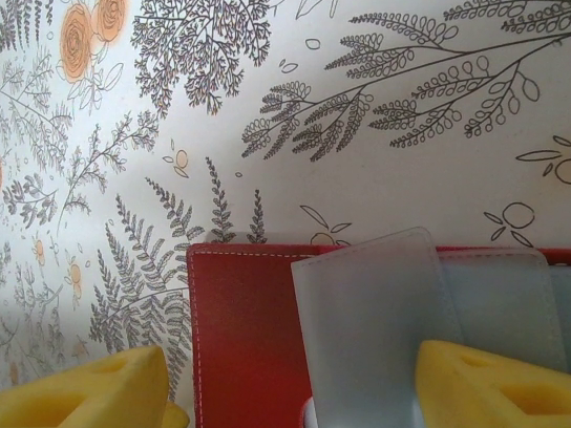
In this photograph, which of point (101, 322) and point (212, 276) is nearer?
point (212, 276)

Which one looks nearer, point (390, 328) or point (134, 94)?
point (390, 328)

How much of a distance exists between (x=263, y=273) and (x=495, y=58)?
84 mm

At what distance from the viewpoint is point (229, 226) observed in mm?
146

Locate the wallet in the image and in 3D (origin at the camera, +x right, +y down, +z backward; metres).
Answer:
[244,343], at (-0.014, 0.042, -0.135)

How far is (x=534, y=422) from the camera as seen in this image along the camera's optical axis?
5.9cm

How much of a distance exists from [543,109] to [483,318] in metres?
0.04

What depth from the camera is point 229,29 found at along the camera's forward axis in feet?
0.46

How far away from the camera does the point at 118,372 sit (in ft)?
0.25

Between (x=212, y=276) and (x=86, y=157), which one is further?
(x=86, y=157)

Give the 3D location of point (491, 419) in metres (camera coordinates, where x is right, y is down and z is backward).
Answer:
(0.032, 0.032, -0.063)

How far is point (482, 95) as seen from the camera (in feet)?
0.29

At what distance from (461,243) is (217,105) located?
0.10 meters

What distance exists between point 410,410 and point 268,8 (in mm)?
120

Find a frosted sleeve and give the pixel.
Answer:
(380, 343)

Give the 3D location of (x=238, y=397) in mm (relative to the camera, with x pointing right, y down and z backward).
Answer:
(-16, 62, -139)

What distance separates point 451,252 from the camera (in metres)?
0.09

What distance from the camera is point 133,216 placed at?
190 mm

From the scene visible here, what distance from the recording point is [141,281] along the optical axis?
0.623 feet
